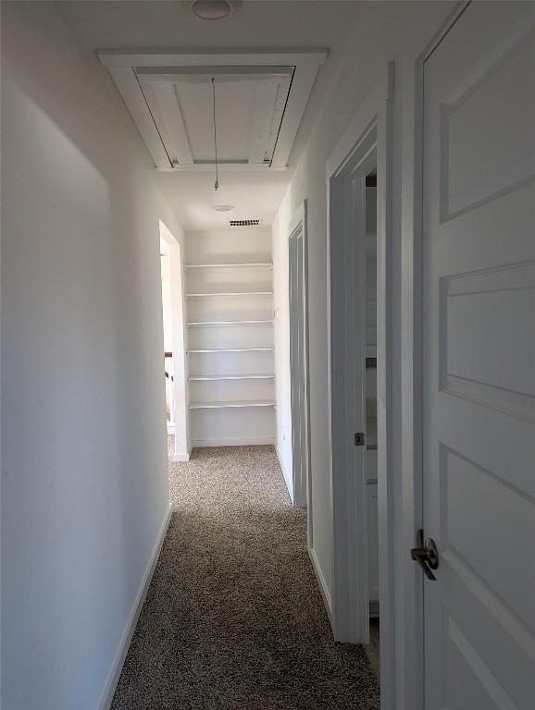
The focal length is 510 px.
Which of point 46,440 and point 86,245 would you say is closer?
point 46,440

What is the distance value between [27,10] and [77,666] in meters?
1.97

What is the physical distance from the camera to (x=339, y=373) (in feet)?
7.40

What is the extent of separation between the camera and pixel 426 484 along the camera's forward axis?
1.27m

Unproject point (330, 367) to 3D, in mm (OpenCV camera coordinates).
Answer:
(281, 55, 2270)

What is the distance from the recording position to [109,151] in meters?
2.29

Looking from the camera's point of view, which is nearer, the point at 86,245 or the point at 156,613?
the point at 86,245

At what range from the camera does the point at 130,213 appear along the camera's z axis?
2.72 meters

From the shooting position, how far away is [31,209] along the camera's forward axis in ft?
4.54

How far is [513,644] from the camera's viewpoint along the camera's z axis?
0.90 m

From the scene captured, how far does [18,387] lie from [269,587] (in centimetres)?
212

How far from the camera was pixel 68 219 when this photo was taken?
5.56 ft

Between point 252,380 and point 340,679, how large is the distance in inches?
164

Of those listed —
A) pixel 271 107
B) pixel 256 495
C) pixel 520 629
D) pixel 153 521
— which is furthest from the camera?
pixel 256 495

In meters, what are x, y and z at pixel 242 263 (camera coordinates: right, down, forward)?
(-0.29, -1.06, 5.96)

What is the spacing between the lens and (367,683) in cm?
209

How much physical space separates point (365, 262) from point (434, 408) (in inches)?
44.4

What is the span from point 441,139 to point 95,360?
4.72ft

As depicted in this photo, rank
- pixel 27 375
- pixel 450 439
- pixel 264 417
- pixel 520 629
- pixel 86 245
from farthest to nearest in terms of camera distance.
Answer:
pixel 264 417
pixel 86 245
pixel 27 375
pixel 450 439
pixel 520 629

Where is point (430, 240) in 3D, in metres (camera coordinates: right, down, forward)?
(0.38, -0.27, 1.20)

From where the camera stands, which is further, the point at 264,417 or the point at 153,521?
the point at 264,417

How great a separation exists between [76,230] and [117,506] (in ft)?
3.96

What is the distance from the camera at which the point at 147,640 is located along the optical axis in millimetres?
2428
